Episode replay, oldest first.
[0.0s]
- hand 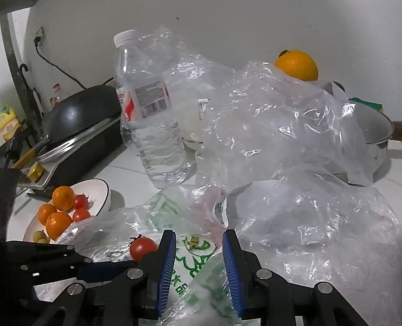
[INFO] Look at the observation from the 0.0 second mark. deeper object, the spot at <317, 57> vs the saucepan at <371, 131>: the spot at <317, 57>
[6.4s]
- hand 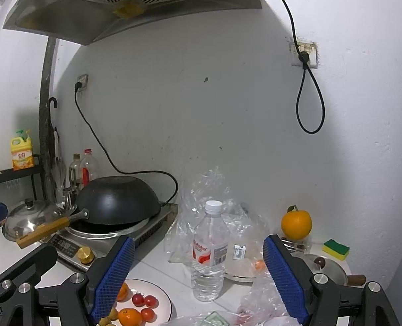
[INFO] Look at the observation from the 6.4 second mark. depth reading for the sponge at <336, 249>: 0.507 m
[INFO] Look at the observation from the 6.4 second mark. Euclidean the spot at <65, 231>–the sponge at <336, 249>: 0.832 m
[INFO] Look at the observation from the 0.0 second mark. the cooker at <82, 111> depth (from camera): 0.448 m
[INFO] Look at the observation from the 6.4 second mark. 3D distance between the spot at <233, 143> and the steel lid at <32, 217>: 0.823 m
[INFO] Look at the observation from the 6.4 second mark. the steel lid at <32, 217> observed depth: 0.585 m
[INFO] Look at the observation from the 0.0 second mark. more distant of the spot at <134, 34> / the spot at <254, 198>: the spot at <134, 34>
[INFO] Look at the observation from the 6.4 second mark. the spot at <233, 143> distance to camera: 0.662 m
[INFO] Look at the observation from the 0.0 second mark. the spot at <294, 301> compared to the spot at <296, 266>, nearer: the spot at <294, 301>
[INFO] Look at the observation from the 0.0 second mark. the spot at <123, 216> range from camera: 0.213 m
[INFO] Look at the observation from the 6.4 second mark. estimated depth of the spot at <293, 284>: 0.071 m
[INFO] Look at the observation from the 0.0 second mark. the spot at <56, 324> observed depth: 0.039 m
